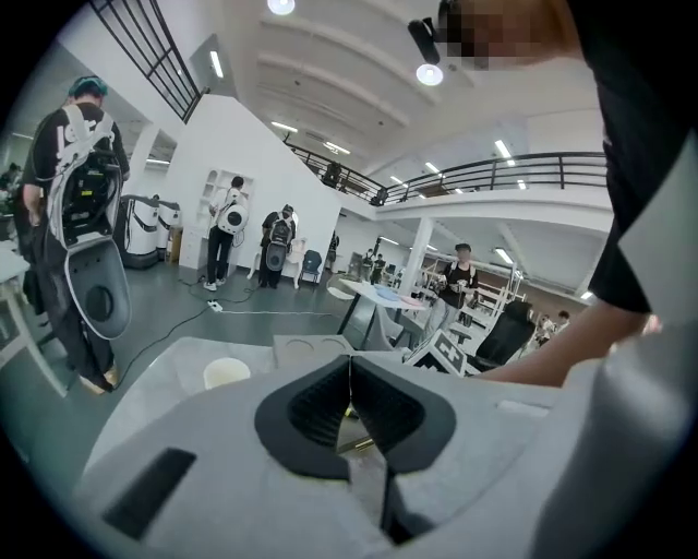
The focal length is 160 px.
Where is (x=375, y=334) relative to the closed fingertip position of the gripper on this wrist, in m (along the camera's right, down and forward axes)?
(0.161, 0.321, 0.904)

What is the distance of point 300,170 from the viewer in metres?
3.091

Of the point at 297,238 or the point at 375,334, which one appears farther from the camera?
the point at 297,238

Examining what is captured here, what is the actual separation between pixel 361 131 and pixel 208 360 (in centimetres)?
802.5

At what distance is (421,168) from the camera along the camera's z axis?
20.238 feet

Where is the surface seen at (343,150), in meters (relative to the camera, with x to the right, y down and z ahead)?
(-0.296, -5.902, 6.602)

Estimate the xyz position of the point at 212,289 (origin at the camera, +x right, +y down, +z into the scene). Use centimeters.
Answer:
(-198.5, 19.8, 197.8)

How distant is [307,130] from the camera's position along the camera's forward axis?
5.795 meters

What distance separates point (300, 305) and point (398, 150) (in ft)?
21.104

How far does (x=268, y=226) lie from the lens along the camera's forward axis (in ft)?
8.251

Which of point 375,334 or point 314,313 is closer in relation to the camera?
point 375,334

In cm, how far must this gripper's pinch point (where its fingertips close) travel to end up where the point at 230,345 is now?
46.3

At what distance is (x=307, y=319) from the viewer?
2260 mm

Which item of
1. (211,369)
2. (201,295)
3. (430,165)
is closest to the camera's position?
(211,369)

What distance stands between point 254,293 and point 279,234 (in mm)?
1039

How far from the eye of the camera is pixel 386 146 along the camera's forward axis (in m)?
5.820

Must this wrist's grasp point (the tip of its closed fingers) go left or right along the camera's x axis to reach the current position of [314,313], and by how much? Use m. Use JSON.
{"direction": "left", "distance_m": 0.546}

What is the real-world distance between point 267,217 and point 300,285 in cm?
160.8

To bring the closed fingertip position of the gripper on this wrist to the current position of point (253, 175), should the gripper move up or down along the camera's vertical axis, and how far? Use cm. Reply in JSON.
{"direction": "up", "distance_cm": 206.6}

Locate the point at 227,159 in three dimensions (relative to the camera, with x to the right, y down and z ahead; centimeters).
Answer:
(-239.1, -228.5, 238.7)

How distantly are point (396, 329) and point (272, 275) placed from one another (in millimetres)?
2399

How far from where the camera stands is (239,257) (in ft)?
10.107

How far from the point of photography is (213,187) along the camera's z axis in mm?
2411

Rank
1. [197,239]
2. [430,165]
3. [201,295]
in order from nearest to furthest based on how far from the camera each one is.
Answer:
[201,295] < [197,239] < [430,165]

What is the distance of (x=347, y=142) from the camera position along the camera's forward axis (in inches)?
248.76

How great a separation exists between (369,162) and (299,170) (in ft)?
18.488

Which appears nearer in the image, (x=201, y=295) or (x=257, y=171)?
(x=201, y=295)
